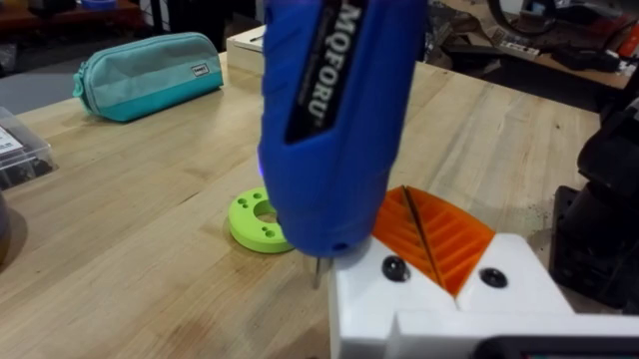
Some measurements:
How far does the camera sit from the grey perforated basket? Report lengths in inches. Not in this picture.
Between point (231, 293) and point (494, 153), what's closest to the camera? point (231, 293)
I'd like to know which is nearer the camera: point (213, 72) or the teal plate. No teal plate visible.
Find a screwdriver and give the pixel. (334, 119)
